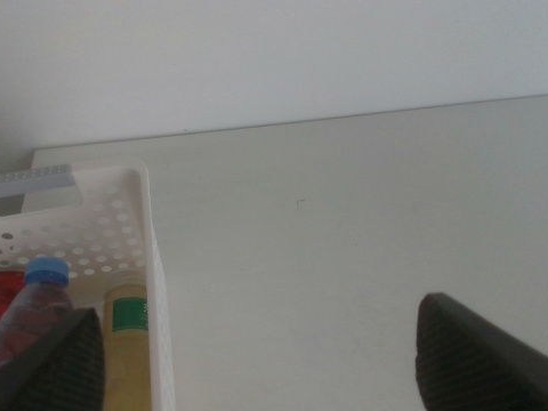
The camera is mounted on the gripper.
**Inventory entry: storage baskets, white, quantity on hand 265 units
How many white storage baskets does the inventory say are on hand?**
The inventory lists 265 units on hand.

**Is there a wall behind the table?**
Yes, there is a pale wall behind the table.

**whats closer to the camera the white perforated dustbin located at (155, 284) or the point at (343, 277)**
The white perforated dustbin located at (155, 284).

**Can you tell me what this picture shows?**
It shows a mostly empty pale tabletop against a wall, with a white perforated basket holding bottles on the left and two dark gripper fingers at the bottom edge.

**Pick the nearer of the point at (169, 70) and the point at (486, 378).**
The point at (486, 378).

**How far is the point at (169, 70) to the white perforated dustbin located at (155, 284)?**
About 28.0 centimetres.

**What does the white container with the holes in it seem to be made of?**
It seems to be made of plastic.

